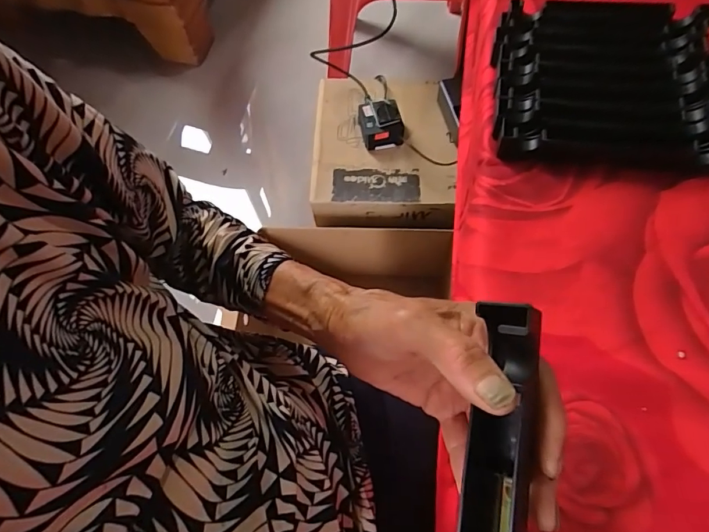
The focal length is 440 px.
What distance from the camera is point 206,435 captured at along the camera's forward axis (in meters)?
0.25

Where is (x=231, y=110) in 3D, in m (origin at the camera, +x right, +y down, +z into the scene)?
(-0.420, -0.530, 1.491)

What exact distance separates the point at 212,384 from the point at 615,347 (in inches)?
11.53

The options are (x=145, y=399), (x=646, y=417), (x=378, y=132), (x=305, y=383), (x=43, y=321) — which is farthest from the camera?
(x=378, y=132)

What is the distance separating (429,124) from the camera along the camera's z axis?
2.944 feet

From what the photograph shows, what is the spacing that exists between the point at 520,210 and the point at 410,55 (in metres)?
1.02

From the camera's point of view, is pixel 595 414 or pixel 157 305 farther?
pixel 595 414

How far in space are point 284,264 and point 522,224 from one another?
220 millimetres

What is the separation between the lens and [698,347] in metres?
0.33

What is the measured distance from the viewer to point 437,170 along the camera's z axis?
32.03 inches

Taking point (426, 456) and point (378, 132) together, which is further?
point (378, 132)

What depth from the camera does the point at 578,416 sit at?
308 millimetres

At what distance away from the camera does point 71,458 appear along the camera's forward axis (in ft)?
0.57

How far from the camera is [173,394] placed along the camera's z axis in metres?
0.23

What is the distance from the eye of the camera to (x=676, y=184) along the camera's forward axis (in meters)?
0.40

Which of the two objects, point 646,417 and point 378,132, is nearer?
point 646,417

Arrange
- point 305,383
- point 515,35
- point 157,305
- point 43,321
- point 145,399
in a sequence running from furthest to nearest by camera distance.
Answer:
1. point 515,35
2. point 305,383
3. point 157,305
4. point 145,399
5. point 43,321

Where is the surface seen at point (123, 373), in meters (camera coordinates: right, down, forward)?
(-0.110, 0.051, 0.209)

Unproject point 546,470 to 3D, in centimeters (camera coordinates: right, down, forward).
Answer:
(8.5, 9.1, 19.5)

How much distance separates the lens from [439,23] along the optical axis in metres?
1.32

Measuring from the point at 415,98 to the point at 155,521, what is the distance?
886mm

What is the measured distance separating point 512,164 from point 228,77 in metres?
1.30

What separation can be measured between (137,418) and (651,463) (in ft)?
1.04
